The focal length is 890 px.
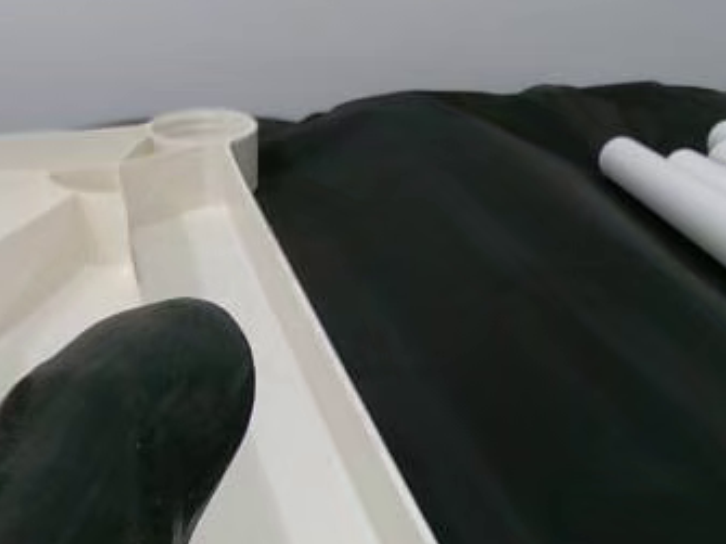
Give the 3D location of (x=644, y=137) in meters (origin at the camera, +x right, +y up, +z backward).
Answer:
(0.180, 0.086, -0.551)

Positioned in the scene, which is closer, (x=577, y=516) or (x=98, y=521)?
(x=98, y=521)

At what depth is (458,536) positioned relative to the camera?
239 mm

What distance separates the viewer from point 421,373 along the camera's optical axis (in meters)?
0.319

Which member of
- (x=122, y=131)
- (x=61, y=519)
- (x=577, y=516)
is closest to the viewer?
(x=61, y=519)

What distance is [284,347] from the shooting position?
0.305 meters

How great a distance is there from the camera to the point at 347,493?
24.9 centimetres

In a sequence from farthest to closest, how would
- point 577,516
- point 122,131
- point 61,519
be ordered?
1. point 122,131
2. point 577,516
3. point 61,519

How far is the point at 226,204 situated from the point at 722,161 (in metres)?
0.296

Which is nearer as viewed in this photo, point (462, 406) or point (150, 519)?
point (150, 519)

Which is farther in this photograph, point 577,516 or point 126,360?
point 577,516

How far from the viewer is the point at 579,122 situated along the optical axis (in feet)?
1.806

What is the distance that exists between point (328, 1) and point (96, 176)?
233mm

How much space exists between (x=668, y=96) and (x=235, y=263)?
374 mm

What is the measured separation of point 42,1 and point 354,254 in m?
0.254

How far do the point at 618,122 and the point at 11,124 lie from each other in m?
0.371

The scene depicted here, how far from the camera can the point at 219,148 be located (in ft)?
1.401

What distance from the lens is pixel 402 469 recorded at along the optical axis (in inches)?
10.54

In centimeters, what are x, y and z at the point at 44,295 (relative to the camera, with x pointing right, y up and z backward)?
(-11.5, -0.9, -33.3)

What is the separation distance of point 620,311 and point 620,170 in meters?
0.145

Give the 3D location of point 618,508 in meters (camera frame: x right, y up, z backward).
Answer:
(0.074, -0.068, -0.250)

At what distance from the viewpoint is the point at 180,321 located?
93 mm

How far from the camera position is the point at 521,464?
27.1cm
